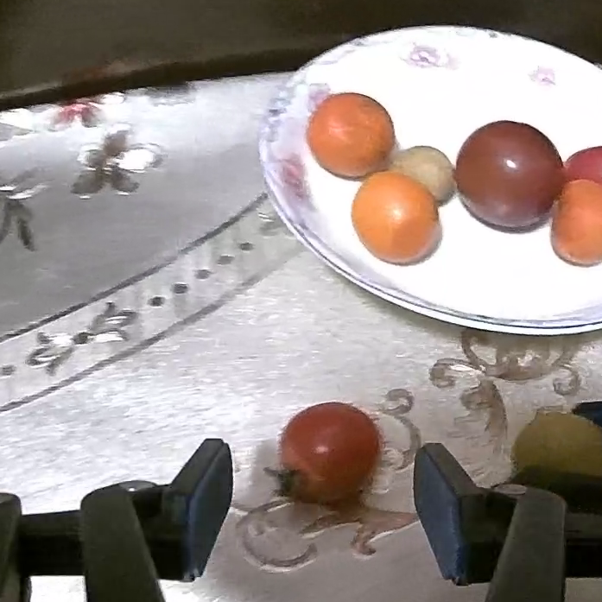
For the olive-brown fruit at pixel (560, 442), the stationary target, which direction must the small round red tomato at pixel (328, 451) be moved horizontally in the image? -> Right.
From this view, does the small round red tomato at pixel (328, 451) appear narrower than 0.05 metres? -> Yes.
